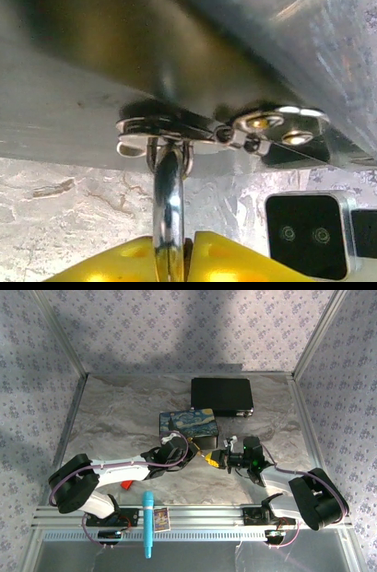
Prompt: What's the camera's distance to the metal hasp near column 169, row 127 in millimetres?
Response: 79 mm.

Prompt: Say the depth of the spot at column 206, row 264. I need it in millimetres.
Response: 75 mm.

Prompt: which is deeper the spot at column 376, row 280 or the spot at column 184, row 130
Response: The spot at column 376, row 280.

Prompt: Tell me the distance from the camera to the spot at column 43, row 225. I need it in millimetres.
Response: 177 mm.

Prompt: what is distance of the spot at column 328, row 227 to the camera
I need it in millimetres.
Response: 185 mm.

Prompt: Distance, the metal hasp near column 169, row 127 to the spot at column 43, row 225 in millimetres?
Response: 127 mm.

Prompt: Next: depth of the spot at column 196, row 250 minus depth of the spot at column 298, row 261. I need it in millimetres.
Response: -113 mm.

